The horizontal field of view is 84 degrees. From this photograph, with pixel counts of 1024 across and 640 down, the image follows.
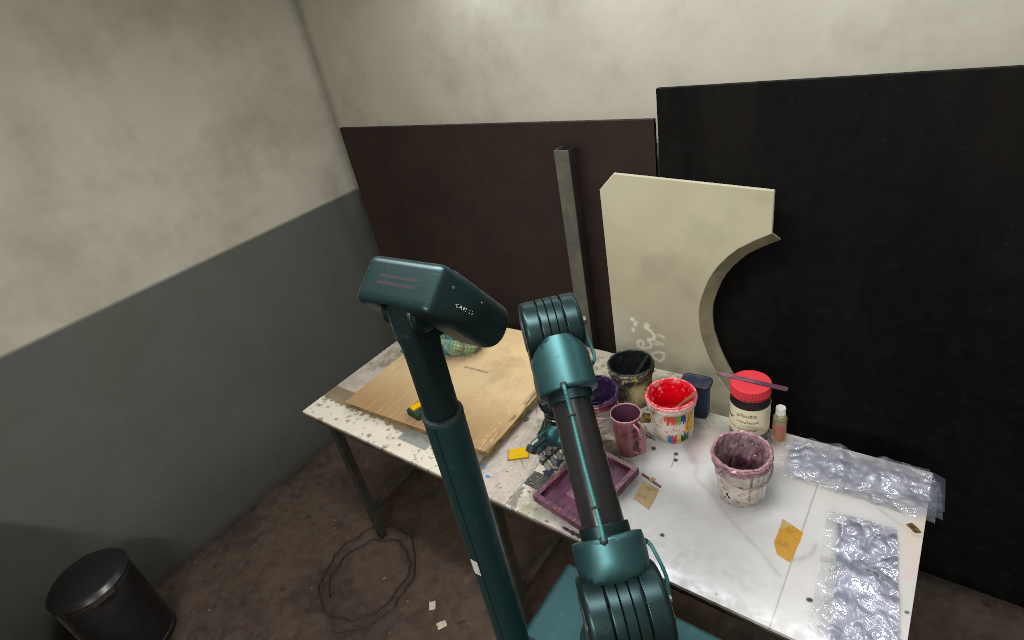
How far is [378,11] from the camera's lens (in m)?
2.096

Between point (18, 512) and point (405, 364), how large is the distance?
1.352m

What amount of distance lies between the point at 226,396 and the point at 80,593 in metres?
0.811

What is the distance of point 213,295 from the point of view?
227.2 cm

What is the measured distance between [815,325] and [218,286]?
2.146 m

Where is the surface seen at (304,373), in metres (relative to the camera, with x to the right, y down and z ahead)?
(-0.977, 0.252, 2.677)

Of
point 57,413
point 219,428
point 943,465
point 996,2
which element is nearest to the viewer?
point 996,2

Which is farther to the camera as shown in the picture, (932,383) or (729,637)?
(729,637)

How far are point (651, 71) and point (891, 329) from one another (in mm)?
953

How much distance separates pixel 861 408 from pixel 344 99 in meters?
2.257

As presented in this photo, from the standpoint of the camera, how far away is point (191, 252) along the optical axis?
85.68 inches

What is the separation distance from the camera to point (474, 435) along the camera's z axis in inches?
64.65

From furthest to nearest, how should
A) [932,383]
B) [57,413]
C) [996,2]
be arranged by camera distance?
[57,413] → [932,383] → [996,2]

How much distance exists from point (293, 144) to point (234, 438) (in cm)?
128.8

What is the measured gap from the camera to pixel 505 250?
2.158m

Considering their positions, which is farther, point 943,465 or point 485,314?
point 943,465

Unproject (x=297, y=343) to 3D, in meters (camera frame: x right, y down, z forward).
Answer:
(-0.987, 0.108, 2.618)

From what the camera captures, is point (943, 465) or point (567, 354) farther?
point (943, 465)

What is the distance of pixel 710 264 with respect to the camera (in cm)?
157.3

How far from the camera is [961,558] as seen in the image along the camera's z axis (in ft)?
5.562

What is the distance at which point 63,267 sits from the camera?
1.865 metres

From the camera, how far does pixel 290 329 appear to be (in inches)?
101.44

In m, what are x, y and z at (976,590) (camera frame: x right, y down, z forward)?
(1.405, 0.818, 1.721)
